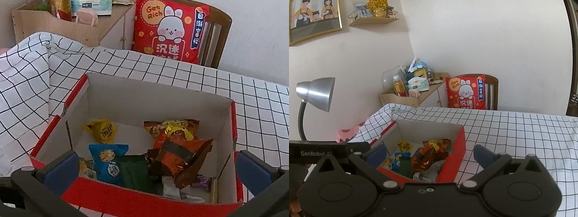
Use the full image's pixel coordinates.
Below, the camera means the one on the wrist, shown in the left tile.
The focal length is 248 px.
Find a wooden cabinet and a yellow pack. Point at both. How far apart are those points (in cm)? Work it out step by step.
Wooden cabinet: at (74, 25), depth ~ 71.0 cm
Yellow pack: at (102, 131), depth ~ 43.9 cm
Gap in the image plane ~ 32.0 cm
Depth gap = 71.0 - 43.9 = 27.1 cm
Straight-line distance = sqrt(gap in the image plane**2 + depth gap**2) = sqrt(32.0**2 + 27.1**2) = 41.9 cm
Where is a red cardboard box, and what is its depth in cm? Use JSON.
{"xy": [233, 115], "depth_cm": 40.2}
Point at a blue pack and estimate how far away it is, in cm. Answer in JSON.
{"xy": [109, 159], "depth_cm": 37.8}
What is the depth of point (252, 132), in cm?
51.8
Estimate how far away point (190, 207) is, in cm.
26.9
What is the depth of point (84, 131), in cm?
46.7
